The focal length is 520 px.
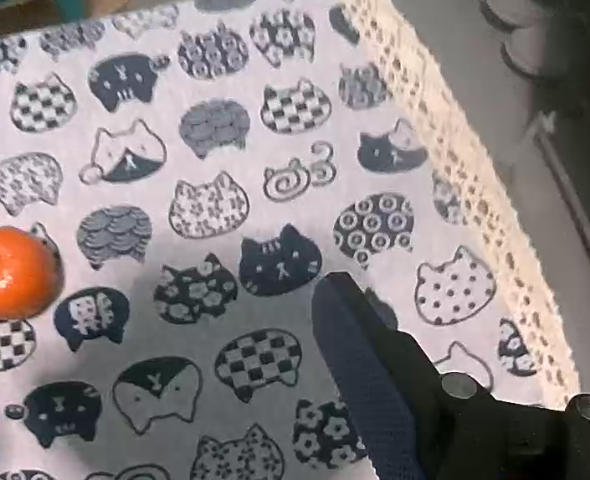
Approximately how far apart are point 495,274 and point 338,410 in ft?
0.33

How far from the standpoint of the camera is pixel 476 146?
27.8 centimetres

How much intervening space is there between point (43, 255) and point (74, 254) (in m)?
0.03

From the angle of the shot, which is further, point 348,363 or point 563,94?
point 563,94

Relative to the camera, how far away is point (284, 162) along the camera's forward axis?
0.918ft

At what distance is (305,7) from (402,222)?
0.15 metres

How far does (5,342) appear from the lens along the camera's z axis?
23.0 cm

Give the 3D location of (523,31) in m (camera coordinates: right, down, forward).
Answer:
(0.443, -0.342, 0.832)

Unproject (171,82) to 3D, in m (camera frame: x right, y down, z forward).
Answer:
(-0.070, -0.091, 0.282)

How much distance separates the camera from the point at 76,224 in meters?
0.26

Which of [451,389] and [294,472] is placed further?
[294,472]

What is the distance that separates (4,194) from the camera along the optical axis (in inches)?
10.10

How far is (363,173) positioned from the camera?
0.893 ft

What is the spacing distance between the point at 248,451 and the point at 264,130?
6.72 inches

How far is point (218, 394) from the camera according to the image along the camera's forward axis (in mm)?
233

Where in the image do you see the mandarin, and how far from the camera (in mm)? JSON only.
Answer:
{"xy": [7, 272], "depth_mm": 206}

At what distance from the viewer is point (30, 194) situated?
0.26m

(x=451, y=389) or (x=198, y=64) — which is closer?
(x=451, y=389)
